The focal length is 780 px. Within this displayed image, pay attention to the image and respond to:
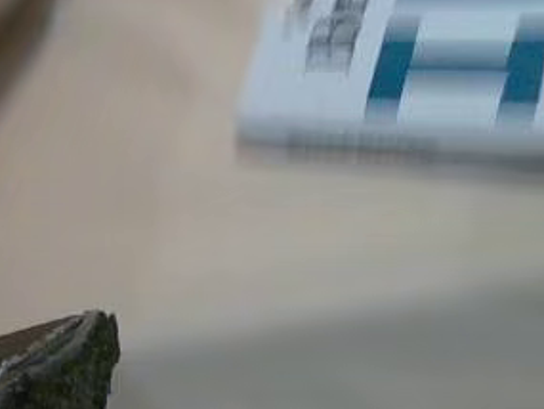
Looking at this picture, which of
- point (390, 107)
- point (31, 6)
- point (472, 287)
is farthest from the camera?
point (31, 6)

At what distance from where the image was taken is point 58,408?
0.085m

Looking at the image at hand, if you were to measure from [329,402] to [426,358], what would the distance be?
25mm

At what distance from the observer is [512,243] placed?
157 millimetres

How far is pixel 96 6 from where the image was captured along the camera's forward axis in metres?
0.266

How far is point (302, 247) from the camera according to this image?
0.567 ft

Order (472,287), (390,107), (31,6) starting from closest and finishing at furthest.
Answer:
(472,287), (390,107), (31,6)

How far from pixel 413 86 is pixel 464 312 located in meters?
0.055

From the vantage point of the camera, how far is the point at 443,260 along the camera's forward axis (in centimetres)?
16.0

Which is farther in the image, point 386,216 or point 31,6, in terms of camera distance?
point 31,6

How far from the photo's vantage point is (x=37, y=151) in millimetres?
226

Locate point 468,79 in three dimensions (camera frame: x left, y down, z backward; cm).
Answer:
(-4.4, -2.8, -17.8)

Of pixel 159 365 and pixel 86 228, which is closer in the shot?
pixel 159 365

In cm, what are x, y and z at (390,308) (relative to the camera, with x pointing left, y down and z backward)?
(-2.5, 2.2, -16.2)

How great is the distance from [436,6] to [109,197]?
9.4 cm

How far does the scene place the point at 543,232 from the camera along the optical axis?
0.512 ft

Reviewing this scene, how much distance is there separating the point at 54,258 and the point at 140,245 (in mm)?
25

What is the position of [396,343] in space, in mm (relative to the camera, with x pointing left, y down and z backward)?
(-26, 30, -164)

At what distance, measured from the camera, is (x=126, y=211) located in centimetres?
19.8

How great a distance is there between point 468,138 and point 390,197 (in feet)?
0.070

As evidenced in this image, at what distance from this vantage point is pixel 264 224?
18.0 centimetres

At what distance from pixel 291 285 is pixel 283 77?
0.192 ft

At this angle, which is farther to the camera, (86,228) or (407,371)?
(86,228)
